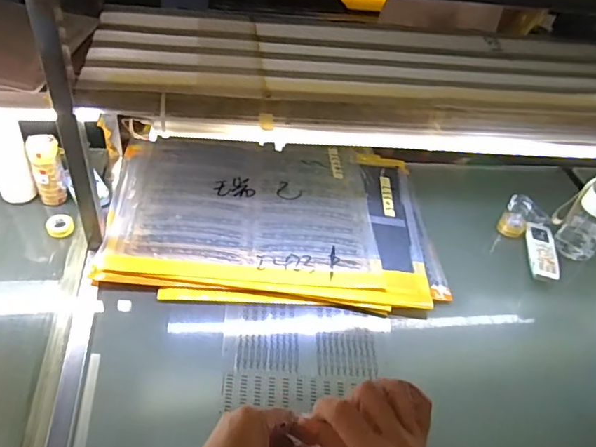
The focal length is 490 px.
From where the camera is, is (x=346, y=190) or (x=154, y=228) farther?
(x=346, y=190)

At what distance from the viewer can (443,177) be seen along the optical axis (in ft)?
3.588

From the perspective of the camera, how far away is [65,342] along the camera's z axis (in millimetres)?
719

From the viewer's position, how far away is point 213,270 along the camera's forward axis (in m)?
0.849

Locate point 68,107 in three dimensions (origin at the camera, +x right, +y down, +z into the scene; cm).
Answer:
(-32.0, -16.1, 66.0)

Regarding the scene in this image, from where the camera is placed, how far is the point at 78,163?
28.28 inches

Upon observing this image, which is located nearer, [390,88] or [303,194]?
[390,88]

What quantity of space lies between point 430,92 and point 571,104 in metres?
0.237

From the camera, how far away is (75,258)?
829 mm

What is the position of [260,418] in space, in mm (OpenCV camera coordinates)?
(-30, 149, 369)

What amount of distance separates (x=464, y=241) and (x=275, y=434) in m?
0.833

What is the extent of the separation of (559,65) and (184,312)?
2.583 ft

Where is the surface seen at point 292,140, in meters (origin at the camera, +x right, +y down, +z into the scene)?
(-0.010, -0.125, 0.741)

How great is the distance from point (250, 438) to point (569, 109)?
0.729 metres

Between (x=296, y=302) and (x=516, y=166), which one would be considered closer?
(x=296, y=302)

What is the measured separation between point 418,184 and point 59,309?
2.570 ft

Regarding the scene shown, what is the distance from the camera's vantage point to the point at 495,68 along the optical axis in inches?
33.84

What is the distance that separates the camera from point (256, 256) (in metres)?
0.888

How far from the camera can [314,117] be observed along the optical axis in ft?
2.386

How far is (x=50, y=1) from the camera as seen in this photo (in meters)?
0.575

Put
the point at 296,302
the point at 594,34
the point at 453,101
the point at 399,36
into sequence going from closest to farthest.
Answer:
the point at 453,101 < the point at 296,302 < the point at 399,36 < the point at 594,34

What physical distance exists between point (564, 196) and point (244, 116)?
656 millimetres

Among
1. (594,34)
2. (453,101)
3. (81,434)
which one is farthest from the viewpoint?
(594,34)
